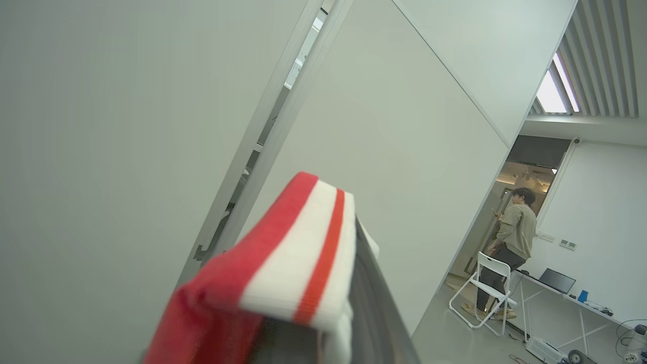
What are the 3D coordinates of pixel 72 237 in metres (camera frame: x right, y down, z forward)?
(-0.462, 0.102, 0.438)

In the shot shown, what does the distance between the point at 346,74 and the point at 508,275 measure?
2812 millimetres

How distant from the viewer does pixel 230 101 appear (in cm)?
51.2

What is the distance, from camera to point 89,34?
14.77 inches

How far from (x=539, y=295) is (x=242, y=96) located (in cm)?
380.9

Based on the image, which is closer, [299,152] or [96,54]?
[96,54]

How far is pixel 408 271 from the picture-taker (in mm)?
962

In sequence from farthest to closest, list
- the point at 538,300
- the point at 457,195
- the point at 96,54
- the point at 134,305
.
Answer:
the point at 538,300, the point at 457,195, the point at 134,305, the point at 96,54

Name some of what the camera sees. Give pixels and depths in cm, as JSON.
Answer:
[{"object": "white folding chair", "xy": [485, 288], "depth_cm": 260.9}]

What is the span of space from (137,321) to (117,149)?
14.94 inches

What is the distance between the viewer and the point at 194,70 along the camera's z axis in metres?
0.46

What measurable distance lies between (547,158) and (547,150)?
0.343 ft

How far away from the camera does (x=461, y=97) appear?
848 millimetres

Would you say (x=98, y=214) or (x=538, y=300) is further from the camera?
(x=538, y=300)

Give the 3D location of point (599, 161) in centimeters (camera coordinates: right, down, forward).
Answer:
(318.4, -23.8, 271.5)

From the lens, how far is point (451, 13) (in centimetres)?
70.4

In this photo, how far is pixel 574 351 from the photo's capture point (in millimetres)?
2004

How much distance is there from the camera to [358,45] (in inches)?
23.60
